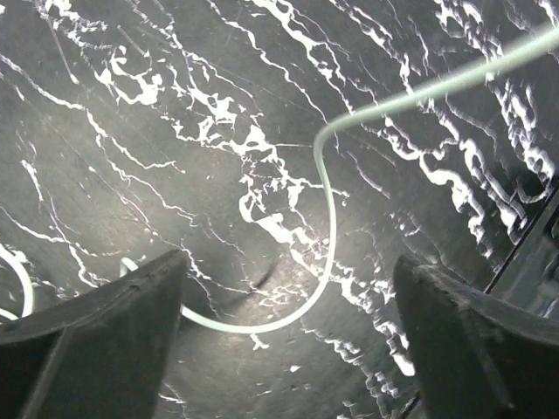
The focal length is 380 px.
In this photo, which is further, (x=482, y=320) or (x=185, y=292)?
(x=185, y=292)

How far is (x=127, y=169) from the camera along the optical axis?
0.263 m

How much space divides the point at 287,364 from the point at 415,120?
0.238 metres

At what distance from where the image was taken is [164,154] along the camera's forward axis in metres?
0.272

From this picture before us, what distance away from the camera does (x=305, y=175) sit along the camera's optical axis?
302 millimetres

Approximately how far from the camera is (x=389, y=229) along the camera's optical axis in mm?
319

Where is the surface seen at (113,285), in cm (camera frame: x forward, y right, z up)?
(10.5, -4.5, -2.1)

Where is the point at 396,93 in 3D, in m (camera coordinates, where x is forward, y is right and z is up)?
(0.339, 0.106, 0.105)

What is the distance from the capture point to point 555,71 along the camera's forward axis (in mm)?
410

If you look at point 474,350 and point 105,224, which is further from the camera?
point 105,224

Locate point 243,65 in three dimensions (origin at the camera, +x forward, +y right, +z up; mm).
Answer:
(299, -28, 113)

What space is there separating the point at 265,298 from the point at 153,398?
0.166 metres

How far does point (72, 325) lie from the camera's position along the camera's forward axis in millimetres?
77

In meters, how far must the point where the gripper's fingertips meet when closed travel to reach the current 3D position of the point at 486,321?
0.083

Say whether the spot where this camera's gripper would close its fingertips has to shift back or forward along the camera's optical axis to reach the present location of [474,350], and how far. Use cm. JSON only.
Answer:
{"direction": "back", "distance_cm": 6.9}

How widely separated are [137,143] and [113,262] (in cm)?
8.3

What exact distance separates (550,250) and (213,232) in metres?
0.341

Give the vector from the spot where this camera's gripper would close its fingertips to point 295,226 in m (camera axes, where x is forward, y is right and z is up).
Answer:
(0.145, 0.009, 0.006)

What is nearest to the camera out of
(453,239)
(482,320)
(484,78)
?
(482,320)

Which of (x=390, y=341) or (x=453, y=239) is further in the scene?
(x=453, y=239)

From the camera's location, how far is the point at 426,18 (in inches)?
14.24

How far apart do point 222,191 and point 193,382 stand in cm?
13.4

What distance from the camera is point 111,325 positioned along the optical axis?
0.293ft

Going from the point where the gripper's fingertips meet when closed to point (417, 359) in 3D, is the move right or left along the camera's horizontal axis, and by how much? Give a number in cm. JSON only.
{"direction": "right", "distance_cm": 4.1}

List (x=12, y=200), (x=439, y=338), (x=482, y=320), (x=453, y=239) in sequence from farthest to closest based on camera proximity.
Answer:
(x=453, y=239) > (x=12, y=200) > (x=439, y=338) > (x=482, y=320)

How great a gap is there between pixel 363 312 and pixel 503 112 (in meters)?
0.255

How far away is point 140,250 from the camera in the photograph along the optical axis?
0.259 m
